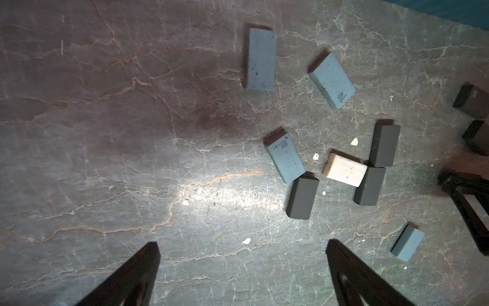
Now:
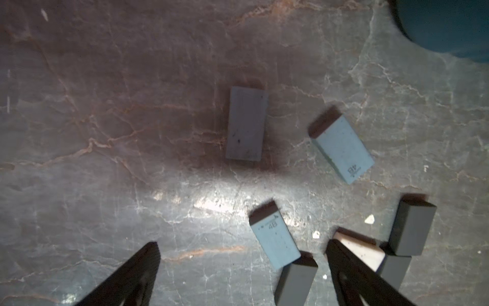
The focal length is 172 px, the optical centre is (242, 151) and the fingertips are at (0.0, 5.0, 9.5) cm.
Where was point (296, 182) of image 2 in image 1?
[299, 112]
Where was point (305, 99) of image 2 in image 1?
[303, 42]
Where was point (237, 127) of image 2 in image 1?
[255, 62]
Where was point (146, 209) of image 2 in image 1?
[181, 140]
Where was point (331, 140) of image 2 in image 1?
[324, 72]
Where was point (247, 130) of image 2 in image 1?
[263, 64]
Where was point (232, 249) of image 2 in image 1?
[252, 173]
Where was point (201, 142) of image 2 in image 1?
[225, 79]
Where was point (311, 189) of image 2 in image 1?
[310, 118]
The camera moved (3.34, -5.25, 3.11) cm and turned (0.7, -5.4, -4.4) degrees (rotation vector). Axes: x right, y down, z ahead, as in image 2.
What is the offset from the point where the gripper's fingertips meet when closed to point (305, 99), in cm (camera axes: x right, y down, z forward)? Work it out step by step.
In image 1: (303, 42)
Lens distortion: small, but non-square pixels can throw off triangulation
Depth ≈ 12.3 cm
Right of the camera ≈ 4.5 cm
Down from the camera ≈ -3.5 cm
Offset = (right, down, depth) - fingertips = (4.5, -3.5, 12.3) - (0.0, 5.0, 9.5) = (4.5, -8.5, 2.8) cm
Is that point where the fingertips would close? no
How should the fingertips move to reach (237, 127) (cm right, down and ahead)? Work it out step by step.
In image 1: (255, 62)
Lens distortion: small, but non-square pixels can throw off triangulation
Depth ≈ 11.3 cm
Right of the camera = (x - centre x) × depth / focal length = (237 - 242) × 11.3 / 172 = -0.3 cm
Down from the camera = (y - centre y) × depth / focal length = (127 - 151) × 11.3 / 172 = -1.6 cm
Offset = (right, down, depth) - fingertips = (-0.3, -1.6, 11.3) - (0.0, 5.0, 9.5) = (-0.3, -6.6, 1.8) cm
Is that point where the fingertips would close? no
